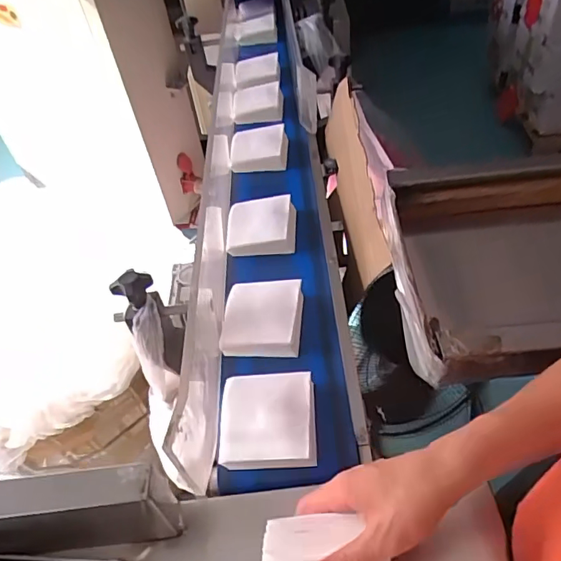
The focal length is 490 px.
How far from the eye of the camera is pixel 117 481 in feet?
1.326

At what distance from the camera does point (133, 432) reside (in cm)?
98.5

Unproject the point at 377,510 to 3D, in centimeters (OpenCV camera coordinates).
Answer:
(6.9, 16.5, 35.0)

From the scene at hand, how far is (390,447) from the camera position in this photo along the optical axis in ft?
4.223

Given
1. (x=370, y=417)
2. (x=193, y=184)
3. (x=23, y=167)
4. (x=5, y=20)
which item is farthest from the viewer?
(x=23, y=167)

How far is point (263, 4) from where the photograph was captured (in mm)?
1367

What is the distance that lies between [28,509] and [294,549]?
0.216 meters

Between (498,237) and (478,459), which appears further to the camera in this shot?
(498,237)

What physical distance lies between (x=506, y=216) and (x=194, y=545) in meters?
0.573

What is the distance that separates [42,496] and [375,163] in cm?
127.0

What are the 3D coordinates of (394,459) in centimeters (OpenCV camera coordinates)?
(8.7, 13.7, 37.5)

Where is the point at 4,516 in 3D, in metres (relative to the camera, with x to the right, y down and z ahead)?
(-0.222, 0.189, 0.398)

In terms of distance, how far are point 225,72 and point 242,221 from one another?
52.8 cm

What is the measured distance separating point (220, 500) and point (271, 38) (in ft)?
4.123

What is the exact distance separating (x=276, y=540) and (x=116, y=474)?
0.470ft

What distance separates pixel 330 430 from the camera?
52.9 cm

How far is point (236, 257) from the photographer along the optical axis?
0.724 m

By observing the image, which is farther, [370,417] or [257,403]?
[370,417]

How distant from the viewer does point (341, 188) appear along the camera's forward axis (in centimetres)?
88.0

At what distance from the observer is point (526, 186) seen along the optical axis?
663mm

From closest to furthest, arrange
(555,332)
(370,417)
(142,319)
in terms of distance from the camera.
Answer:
(555,332)
(142,319)
(370,417)

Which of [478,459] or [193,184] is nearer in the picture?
[478,459]

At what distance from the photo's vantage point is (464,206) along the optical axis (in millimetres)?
676
